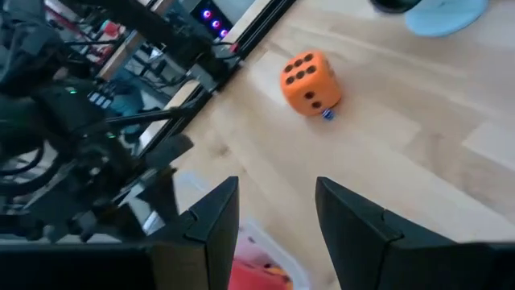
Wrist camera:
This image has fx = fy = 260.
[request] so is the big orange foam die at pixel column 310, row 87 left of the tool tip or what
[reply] Nope
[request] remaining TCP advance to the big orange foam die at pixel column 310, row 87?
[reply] 32.5 centimetres
